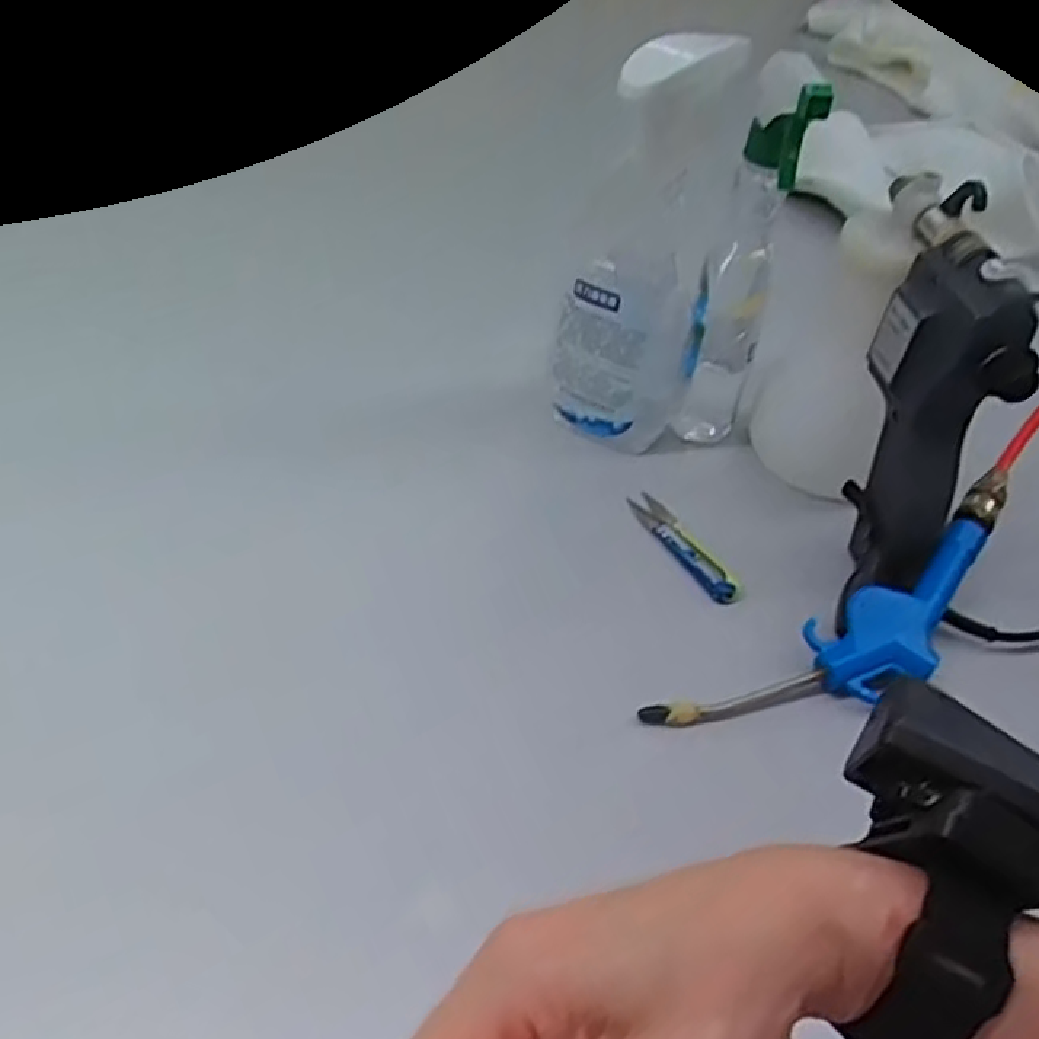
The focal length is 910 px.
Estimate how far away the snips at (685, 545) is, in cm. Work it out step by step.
Endpoints: (630, 497), (731, 604)
Real size: about 9.1 cm
Size in pixels = sqrt((731 - 630)^2 + (604 - 497)^2) = 147 px
Depth = focal length * real size / size in pixels = 910 * 9.1 / 147 = 56.3 cm
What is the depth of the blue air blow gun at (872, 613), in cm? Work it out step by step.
Endpoints: (644, 725), (1007, 476)
Real size: about 24.2 cm
Size in pixels = sqrt((1007 - 644)^2 + (725 - 476)^2) = 440 px
Depth = focal length * real size / size in pixels = 910 * 24.2 / 440 = 50.0 cm
